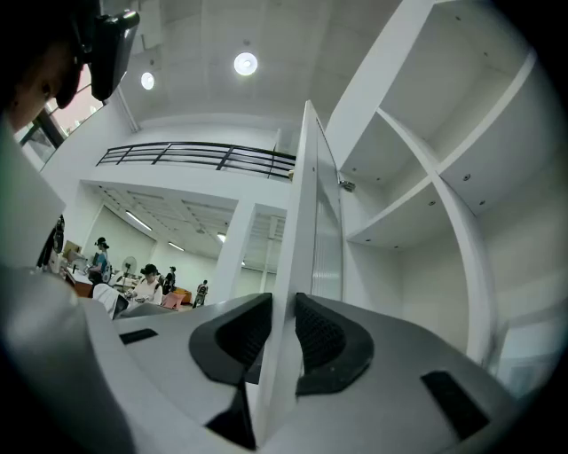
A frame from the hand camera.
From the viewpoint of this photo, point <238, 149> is 241 centimetres away.
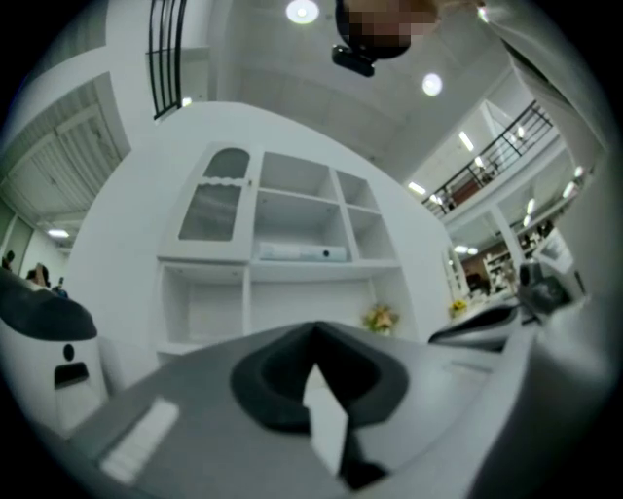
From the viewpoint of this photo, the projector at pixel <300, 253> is 50 centimetres away.
